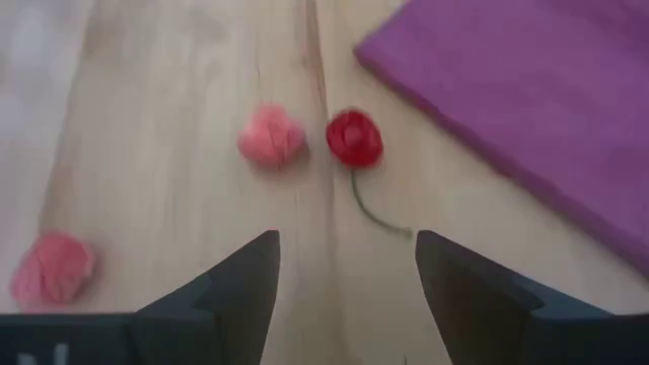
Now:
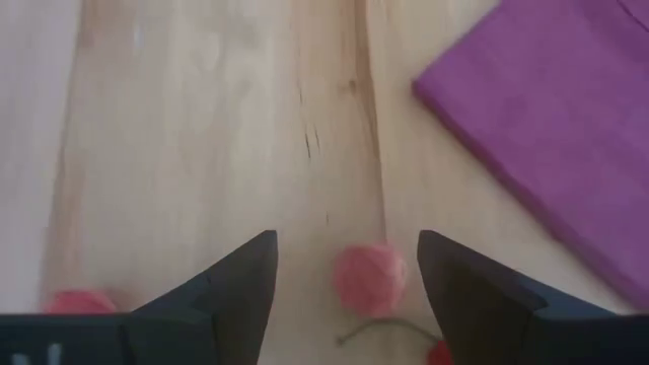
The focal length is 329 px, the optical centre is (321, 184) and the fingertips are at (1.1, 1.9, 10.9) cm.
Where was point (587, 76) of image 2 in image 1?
[514, 29]
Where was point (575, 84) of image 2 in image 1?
[503, 36]
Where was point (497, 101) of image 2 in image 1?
[430, 56]
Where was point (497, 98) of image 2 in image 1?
[430, 53]
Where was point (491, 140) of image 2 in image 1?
[425, 88]
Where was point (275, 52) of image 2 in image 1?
[238, 42]
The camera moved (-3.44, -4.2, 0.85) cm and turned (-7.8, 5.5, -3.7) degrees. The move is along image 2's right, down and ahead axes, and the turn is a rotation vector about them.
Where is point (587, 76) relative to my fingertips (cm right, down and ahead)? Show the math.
Match in image 1: (514, 29)
Lens distortion: small
Corrected for the turn = (514, 29) rotated by (7.8, -5.5, 3.7) degrees = (497, -7)
Disparity in x = 497 - 587 = -90 px
Pixels from centre = 497 - 321 = 176 px
Depth = (focal length · move right - pixels from centre · move ahead) / disparity = (329 · (-3.44) - 176 · 0.85) / (-90) = (-1131.76 - 149.6) / (-90) = -1281.36 / (-90) = 14.2 cm
Right of the camera ≈ 11.7 cm
Down from the camera ≈ -4.7 cm
From the fingertips = (right, down, depth) - fingertips = (11.7, -4.7, 14.2) - (1.1, 1.9, 10.9) = (10.6, -6.6, 3.3) cm
Between the fingers? no
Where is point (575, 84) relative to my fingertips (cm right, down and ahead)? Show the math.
Match in image 1: (503, 36)
Lens distortion: small
Corrected for the turn = (503, 36) rotated by (7.8, -5.5, 3.7) degrees = (485, -1)
Disparity in x = 485 - 575 = -90 px
Pixels from centre = 485 - 321 = 164 px
Depth = (focal length · move right - pixels from centre · move ahead) / disparity = (329 · (-3.44) - 164 · 0.85) / (-90) = (-1131.76 - 139.4) / (-90) = -1271.16 / (-90) = 14.1 cm
Right of the camera = (x - centre x) · depth / focal length = (575 - 321) · 14.1 / 329 = 10.9 cm
Down from the camera = (y - centre y) · depth / focal length = (84 - 184) · 14.1 / 329 = -4.3 cm
From the fingertips = (right, down, depth) - fingertips = (10.9, -4.3, 14.1) - (1.1, 1.9, 10.9) = (9.8, -6.2, 3.2) cm
Between the fingers? no
